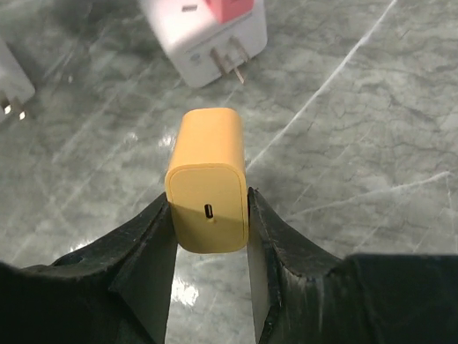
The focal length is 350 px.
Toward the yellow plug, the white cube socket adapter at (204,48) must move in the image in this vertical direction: down.
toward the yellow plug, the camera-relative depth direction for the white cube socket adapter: closer
